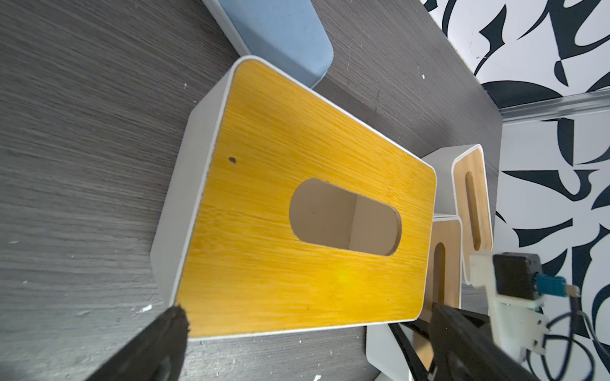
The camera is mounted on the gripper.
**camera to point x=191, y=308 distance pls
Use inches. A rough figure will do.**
About 4 in.

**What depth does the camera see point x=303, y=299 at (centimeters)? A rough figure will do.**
About 15 cm from the camera.

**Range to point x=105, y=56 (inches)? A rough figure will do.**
Approximately 6 in.

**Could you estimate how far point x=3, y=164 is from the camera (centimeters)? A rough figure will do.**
Close to 14 cm.

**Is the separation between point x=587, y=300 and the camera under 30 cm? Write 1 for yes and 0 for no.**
0

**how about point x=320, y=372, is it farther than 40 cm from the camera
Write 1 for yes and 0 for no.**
0

